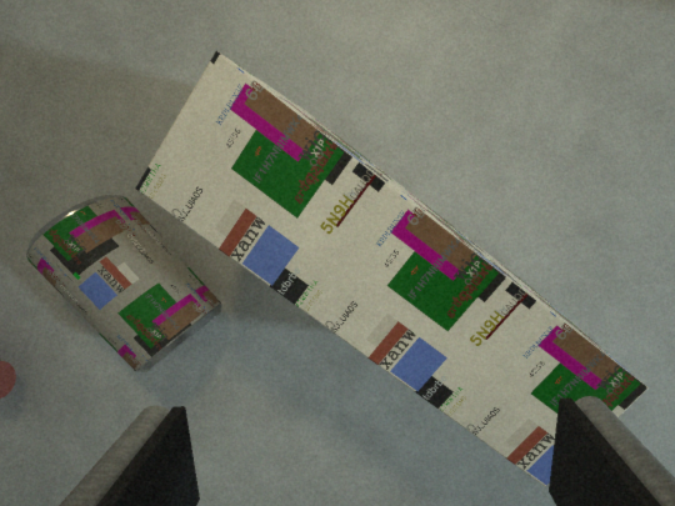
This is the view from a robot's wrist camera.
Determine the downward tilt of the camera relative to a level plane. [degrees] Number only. 77
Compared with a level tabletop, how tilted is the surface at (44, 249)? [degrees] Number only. 6
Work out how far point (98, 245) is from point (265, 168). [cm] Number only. 16.9
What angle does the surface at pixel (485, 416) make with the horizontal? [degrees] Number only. 0
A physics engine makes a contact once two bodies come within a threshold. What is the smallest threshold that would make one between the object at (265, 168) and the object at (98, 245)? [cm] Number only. 7.3
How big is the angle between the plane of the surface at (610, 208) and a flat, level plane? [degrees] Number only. 0
